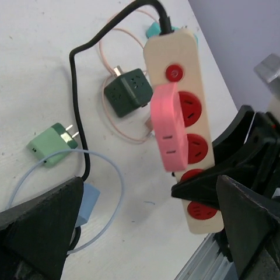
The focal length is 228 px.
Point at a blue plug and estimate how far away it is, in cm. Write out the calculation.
Pixel: (86, 201)
Edge pixels: (84, 223), (92, 186)
Span in the image = √((92 − 84)² + (223 − 186)²) = 38 px
Actual span ≈ 4.6 cm
Depth = focal length × actual span / span in the image = 228 × 4.6 / 38 = 27.6 cm
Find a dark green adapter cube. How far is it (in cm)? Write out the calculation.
Pixel: (129, 92)
Edge pixels: (119, 76), (138, 108)
Span in the image = √((138 − 119)² + (108 − 76)²) = 37 px
Actual span ≈ 5.6 cm
Depth = focal length × actual span / span in the image = 228 × 5.6 / 37 = 34.5 cm
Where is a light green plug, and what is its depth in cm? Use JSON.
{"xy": [54, 149], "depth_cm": 28.3}
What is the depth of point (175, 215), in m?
0.42
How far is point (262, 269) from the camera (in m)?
0.09
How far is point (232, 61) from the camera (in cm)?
70.0
